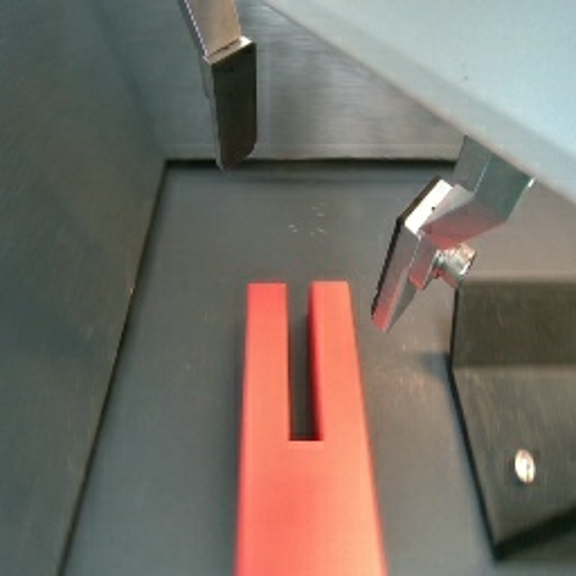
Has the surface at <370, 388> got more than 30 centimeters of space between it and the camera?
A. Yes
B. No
B.
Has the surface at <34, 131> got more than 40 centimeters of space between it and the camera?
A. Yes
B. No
B.
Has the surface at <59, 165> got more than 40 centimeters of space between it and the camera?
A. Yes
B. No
B.
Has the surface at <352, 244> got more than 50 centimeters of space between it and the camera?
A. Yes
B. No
B.
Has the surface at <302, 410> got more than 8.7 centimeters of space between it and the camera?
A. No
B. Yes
B.
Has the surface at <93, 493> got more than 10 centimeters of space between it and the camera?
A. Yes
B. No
A.
